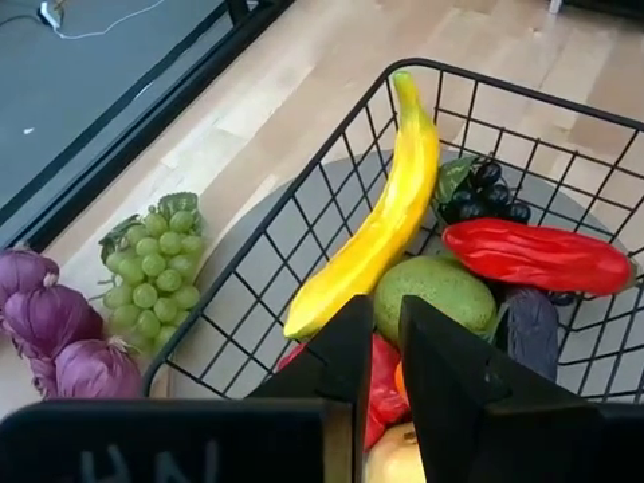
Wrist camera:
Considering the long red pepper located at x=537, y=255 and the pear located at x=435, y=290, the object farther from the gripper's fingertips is the long red pepper.
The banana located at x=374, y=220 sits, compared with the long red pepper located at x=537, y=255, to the left in the photo.
